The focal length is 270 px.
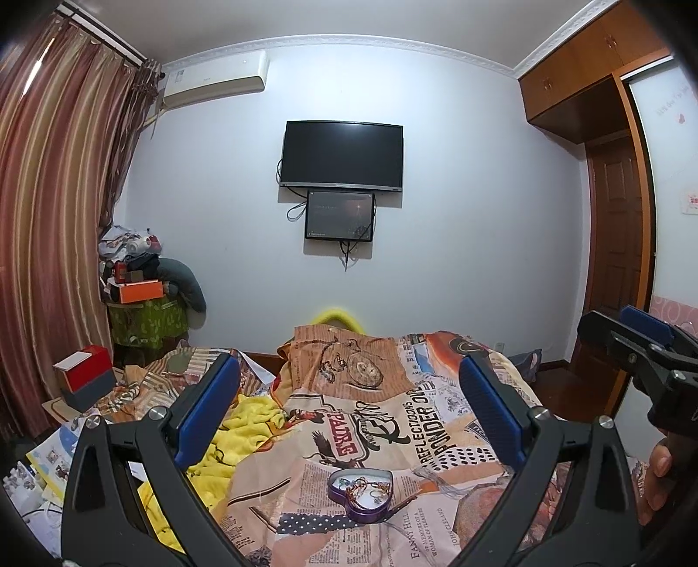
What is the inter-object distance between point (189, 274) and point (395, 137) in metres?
1.559

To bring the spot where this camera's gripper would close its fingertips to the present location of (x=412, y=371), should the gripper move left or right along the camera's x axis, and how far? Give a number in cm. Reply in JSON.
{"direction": "right", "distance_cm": 22.2}

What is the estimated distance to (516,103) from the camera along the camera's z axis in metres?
1.501

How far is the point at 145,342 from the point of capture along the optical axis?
1212mm

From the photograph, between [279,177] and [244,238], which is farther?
[244,238]

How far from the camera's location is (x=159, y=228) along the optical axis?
1585 mm

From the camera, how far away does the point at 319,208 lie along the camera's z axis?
1.532 metres

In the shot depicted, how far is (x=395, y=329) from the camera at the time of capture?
1.732m

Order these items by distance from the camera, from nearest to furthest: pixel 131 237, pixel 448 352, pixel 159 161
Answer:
pixel 448 352 < pixel 131 237 < pixel 159 161

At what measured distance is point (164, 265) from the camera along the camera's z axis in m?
1.332

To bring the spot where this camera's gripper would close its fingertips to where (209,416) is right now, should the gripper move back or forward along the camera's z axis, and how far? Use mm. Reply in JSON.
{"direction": "back", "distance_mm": 48}

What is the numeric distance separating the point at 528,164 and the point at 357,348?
6.143ft

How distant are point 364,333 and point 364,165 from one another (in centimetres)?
104.7

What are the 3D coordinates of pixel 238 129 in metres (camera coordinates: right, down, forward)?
(-0.766, -1.041, 1.515)

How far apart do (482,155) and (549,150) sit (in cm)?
74.9

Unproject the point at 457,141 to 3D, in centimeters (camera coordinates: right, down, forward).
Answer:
(73.6, -96.0, 155.6)

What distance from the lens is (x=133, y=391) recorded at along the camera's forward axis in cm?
66.0

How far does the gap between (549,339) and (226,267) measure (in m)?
2.595

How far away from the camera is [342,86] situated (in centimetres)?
148.4

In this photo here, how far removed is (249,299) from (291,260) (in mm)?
387

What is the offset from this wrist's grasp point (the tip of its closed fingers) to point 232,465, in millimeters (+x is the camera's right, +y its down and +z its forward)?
(-243, 347, 289)

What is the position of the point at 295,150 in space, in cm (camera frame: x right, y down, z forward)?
(-33.1, -80.1, 148.4)

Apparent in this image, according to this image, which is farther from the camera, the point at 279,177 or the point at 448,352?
the point at 279,177

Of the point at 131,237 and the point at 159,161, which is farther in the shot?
the point at 159,161

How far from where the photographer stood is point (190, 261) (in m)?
1.624

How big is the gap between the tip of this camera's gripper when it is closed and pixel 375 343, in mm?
923

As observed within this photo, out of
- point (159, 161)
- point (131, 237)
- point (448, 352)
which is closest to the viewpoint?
point (448, 352)
